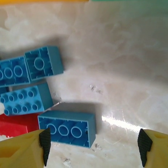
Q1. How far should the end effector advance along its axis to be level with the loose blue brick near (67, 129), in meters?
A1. That'd be 0.056 m.

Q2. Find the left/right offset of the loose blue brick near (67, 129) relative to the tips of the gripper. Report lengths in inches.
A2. For the loose blue brick near (67, 129): 1.2 in left.

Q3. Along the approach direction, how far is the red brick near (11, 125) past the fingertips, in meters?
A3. About 0.064 m along the axis.

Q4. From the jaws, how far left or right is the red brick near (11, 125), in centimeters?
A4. I'd say 10.0 cm left.

